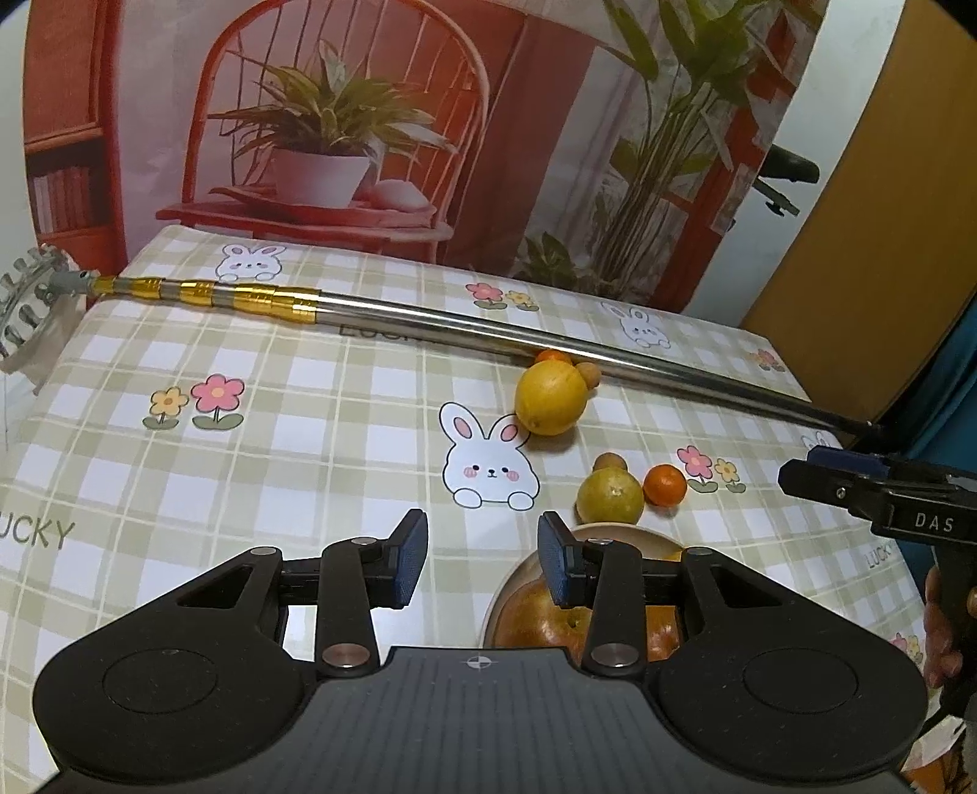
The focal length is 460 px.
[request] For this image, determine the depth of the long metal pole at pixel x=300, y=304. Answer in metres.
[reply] Close to 0.362 m.
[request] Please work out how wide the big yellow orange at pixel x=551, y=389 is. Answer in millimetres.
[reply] Roughly 59 mm.
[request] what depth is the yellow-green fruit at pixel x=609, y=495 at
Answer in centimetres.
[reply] The yellow-green fruit at pixel x=609, y=495 sits about 29.3 cm away.
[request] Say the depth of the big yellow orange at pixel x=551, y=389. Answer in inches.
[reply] 13.1 in.
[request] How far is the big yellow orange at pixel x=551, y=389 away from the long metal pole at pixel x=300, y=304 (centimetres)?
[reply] Around 22.2 cm.
